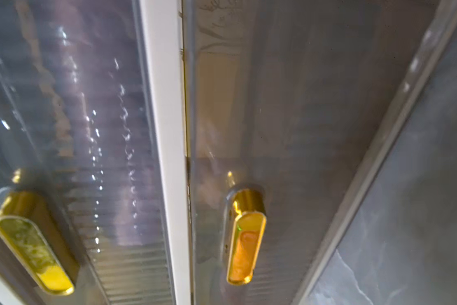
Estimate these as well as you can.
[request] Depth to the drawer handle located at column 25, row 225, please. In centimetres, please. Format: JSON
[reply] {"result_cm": 9.2}
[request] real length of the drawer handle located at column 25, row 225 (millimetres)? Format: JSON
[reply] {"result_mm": 43}
